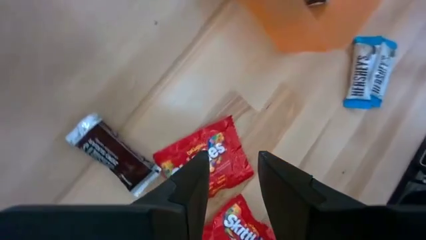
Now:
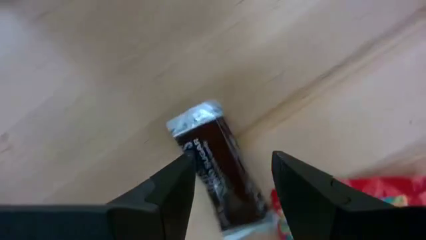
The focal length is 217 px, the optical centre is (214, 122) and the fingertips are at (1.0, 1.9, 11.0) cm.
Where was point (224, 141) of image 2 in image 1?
[108, 134]
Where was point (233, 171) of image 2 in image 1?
[122, 150]
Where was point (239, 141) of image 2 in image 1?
[120, 133]
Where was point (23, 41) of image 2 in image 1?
out of view
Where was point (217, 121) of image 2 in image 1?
[100, 124]
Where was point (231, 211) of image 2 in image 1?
[130, 173]
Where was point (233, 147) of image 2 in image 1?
[116, 136]
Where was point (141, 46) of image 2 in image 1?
[30, 90]
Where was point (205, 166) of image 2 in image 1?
[102, 153]
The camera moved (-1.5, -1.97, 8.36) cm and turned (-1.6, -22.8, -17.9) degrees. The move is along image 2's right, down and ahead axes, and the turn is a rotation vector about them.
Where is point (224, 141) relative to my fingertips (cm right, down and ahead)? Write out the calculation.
In image 1: (108, 134)
Lens distortion: small
With the camera's turn undone = (108, 134) rotated by (1.6, 22.8, 17.9) degrees = (203, 110)
Shift in y = 110 − 141 = -31 px
Pixels from centre = 110 − 122 = -12 px
Depth = (focal length × move down − pixels from centre × move ahead) / shift = (217 × (-1.97) − (-12) × 8.36) / (-31) = (-427.49 − (-100.32)) / (-31) = -327.17 / (-31) = 10.6 cm
Right of the camera = (x − centre x) × depth / focal length = (224 − 214) × 10.6 / 217 = 0.5 cm
Down from the camera = (y − centre y) × depth / focal length = (141 − 122) × 10.6 / 217 = 0.9 cm
From the fingertips = (right, down, depth) − fingertips = (0.5, 0.9, 10.6) − (1.0, 1.9, 11.0) = (-0.5, -1.0, -0.4) cm
Between the fingers? maybe
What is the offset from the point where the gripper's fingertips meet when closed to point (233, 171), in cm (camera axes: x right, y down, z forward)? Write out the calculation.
In image 1: (122, 150)
Lens distortion: small
With the camera's turn undone = (122, 150) rotated by (1.6, 22.8, 17.9) degrees = (209, 128)
Shift in y = 128 − 171 = -43 px
Pixels from centre = 128 − 122 = 6 px
Depth = (focal length × move down − pixels from centre × move ahead) / shift = (217 × (-1.97) − 6 × 8.36) / (-43) = (-427.49 − 50.16) / (-43) = -477.65 / (-43) = 11.1 cm
Right of the camera = (x − centre x) × depth / focal length = (233 − 214) × 11.1 / 217 = 1.0 cm
Down from the camera = (y − centre y) × depth / focal length = (171 − 122) × 11.1 / 217 = 2.5 cm
From the fingertips = (right, down, depth) − fingertips = (1.0, 2.5, 11.1) − (1.0, 1.9, 11.0) = (0.0, 0.6, 0.1) cm
Between the fingers? yes
